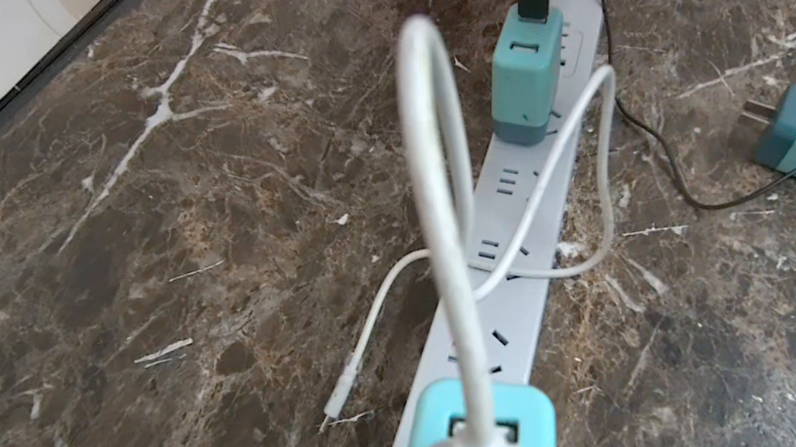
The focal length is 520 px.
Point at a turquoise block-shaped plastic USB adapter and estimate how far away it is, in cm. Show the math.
Pixel: (526, 59)
Edges: (492, 72), (558, 77)
Span in the image = √((558 - 492)² + (77 - 72)²) = 66 px
Physical span ≈ 3.0 cm
Depth = focal length × physical span / span in the image = 520 × 3.0 / 66 = 23.6 cm
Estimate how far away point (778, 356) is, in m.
0.23
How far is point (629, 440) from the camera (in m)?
0.22
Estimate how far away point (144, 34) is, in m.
0.38
